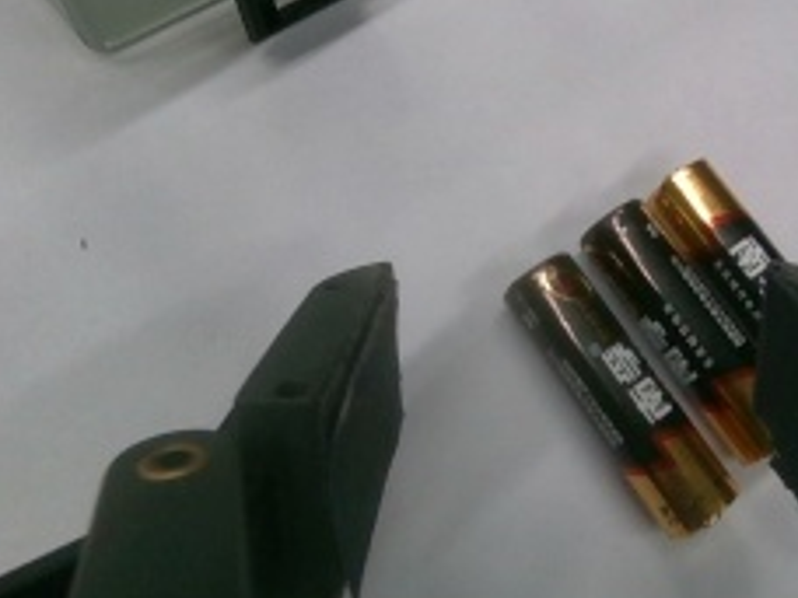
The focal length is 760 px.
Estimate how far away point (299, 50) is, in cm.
15.0
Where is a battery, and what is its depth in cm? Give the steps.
Location: (680, 484)
Opposite edges: (529, 270), (710, 524)
Span in the image = √((710 − 529)² + (524 − 270)²) = 312 px
Real span ≈ 5.1 cm
Depth = focal length × real span / span in the image = 760 × 5.1 / 312 = 12.4 cm
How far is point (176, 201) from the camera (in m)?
0.134
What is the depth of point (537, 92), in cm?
15.8
